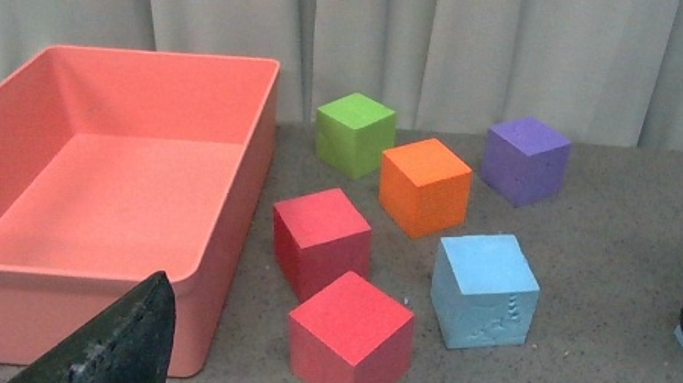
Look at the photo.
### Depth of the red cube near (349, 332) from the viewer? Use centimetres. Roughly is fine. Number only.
38

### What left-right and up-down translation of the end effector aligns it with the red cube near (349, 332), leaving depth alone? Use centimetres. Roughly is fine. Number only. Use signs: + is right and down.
-2, 20

